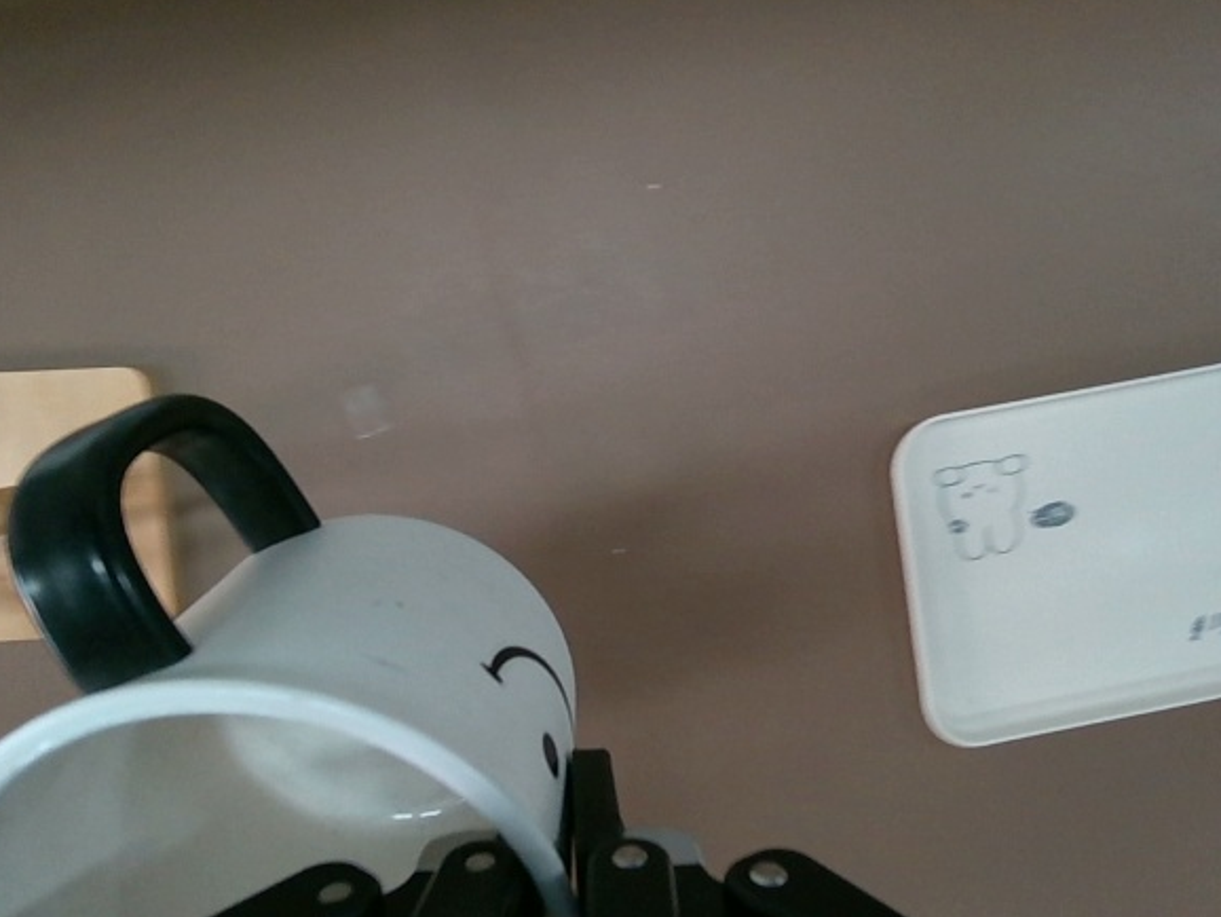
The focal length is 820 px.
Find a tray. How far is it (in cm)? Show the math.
Position in the image: (1095, 535)
Endpoints: (1080, 392), (1139, 712)
Size in the image = sqrt((1139 - 1080)^2 + (712 - 392)^2) = 325 px
Real size: about 21.9 cm
Distance from the camera = focal length * real size / size in the image = 820 * 21.9 / 325 = 55.3 cm
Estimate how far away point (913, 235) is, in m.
0.50
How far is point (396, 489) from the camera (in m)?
0.50
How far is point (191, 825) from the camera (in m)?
0.17
